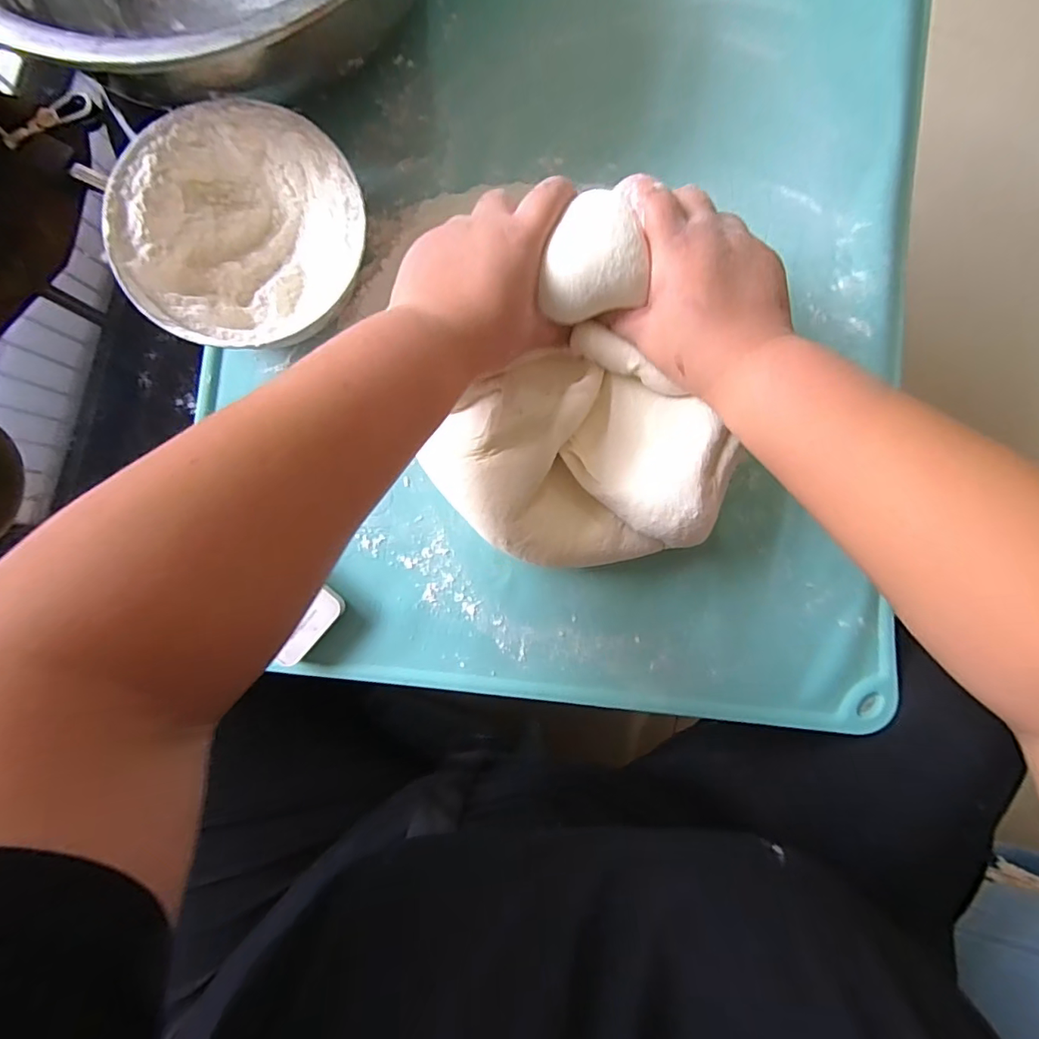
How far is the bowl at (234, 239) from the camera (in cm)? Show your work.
Edge pixels: (102, 224), (366, 224)
True size: about 16.8 cm
Apparent size = 366 - 102 = 264 px
Focal length: about 530 px
Distance from the camera = focal length * true size / apparent size = 530 * 16.8 / 264 = 33.7 cm
